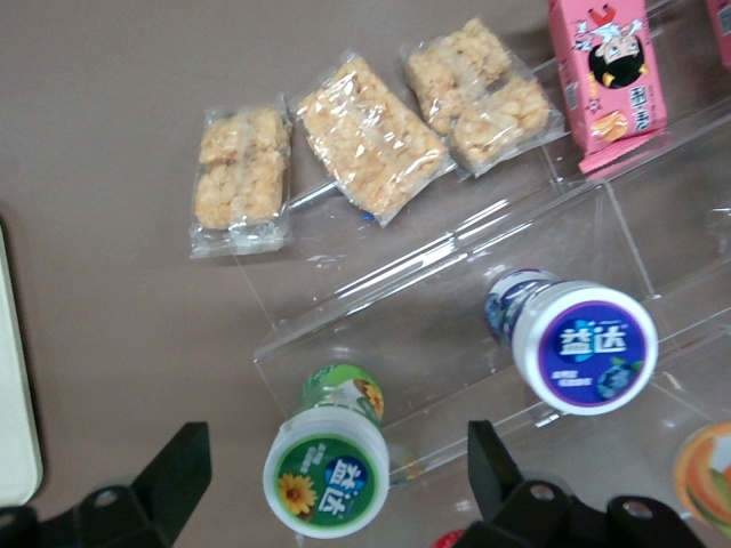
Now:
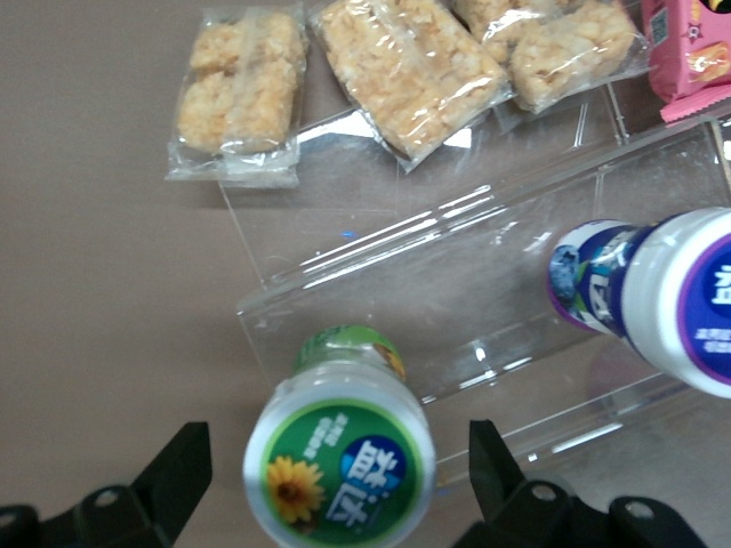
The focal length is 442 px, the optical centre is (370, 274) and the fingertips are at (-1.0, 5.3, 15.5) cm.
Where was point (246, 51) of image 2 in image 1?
[241, 147]
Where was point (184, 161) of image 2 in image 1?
[203, 240]
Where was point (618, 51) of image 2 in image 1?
[536, 124]
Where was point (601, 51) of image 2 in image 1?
[522, 126]
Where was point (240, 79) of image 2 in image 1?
[239, 171]
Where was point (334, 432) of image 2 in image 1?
[318, 455]
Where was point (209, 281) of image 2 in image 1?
[231, 326]
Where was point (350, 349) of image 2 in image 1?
[332, 391]
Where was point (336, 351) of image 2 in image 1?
[323, 392]
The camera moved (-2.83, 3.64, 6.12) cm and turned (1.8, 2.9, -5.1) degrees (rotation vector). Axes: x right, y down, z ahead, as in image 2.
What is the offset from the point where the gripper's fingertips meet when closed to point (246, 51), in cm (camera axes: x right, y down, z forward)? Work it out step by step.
In image 1: (241, 147)
Lens distortion: small
Without the rotation = (241, 147) rotated by (-1.8, -2.9, 5.1) degrees = (229, 148)
Shift in y = 148 − 51 = 97 px
Pixels from centre = 148 − 274 = -126 px
Depth = (focal length × move down − pixels from centre × move ahead) ÷ shift = (442 × 3.64 − (-126) × 6.12) ÷ 97 = (1608.88 − (-771.12)) ÷ 97 = 2380 ÷ 97 = 24.5 cm
Right of the camera ≈ -7.0 cm
Down from the camera ≈ -12.5 cm
From the fingertips = (right, down, depth) − fingertips = (-7.0, -12.5, 24.5) − (-1.0, 5.3, 15.5) = (-6.0, -17.8, 9.0) cm
If I closed now, would that point be between the fingertips? no
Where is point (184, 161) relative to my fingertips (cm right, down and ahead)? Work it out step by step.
In image 1: (203, 240)
Lens distortion: small
Without the rotation = (203, 240) rotated by (-1.8, -2.9, 5.1) degrees = (181, 237)
Shift in y = 237 − 161 = 76 px
Pixels from centre = 237 − 274 = -37 px
Depth = (focal length × move down − pixels from centre × move ahead) ÷ shift = (442 × 3.64 − (-37) × 6.12) ÷ 76 = (1608.88 − (-226.44)) ÷ 76 = 1835.32 ÷ 76 = 24.1 cm
Right of the camera ≈ -10.3 cm
Down from the camera ≈ -6.3 cm
From the fingertips = (right, down, depth) − fingertips = (-10.3, -6.3, 24.1) − (-1.0, 5.3, 15.5) = (-9.3, -11.6, 8.6) cm
If I closed now, would that point be between the fingertips? no
